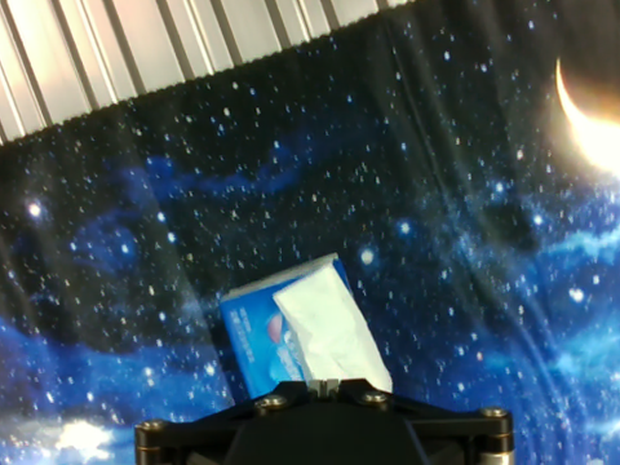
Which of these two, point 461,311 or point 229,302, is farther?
point 461,311

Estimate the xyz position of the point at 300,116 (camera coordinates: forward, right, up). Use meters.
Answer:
(0.453, -0.007, 0.089)

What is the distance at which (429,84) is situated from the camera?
1.455 ft

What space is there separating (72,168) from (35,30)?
0.357 feet

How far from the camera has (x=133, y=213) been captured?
469 mm

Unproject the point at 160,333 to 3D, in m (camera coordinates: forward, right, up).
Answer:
(0.477, -0.121, -0.082)

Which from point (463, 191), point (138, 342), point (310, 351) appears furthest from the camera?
point (138, 342)

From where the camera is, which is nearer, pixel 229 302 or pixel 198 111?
pixel 229 302

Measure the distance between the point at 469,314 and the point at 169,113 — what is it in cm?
28.3

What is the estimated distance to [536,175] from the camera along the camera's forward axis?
0.45 meters

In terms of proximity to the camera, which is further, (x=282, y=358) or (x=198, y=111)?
(x=198, y=111)

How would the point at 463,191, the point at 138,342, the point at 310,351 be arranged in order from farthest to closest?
1. the point at 138,342
2. the point at 463,191
3. the point at 310,351

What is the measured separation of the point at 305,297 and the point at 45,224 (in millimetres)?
224

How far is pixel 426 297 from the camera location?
1.507ft

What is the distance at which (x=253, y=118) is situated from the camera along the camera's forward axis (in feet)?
1.49

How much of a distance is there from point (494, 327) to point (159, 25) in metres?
0.35

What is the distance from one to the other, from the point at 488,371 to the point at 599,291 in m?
0.11

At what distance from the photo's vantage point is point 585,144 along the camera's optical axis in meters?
0.44

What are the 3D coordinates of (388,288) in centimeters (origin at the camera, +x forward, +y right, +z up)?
(46.1, 6.2, -4.5)

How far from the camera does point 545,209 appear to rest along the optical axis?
1.466ft

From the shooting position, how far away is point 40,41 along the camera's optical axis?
46.1 centimetres

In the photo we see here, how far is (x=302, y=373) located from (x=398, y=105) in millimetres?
214

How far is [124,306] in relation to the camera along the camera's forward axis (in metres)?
0.48
